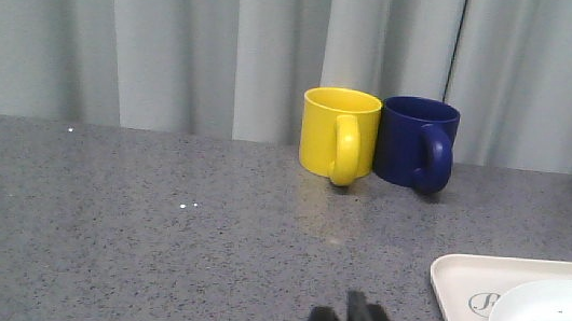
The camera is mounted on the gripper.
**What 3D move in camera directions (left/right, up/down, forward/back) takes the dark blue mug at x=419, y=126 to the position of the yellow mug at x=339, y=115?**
left: 85 millimetres, up: 11 millimetres, back: 4 millimetres

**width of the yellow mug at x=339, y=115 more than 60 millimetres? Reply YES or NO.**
YES

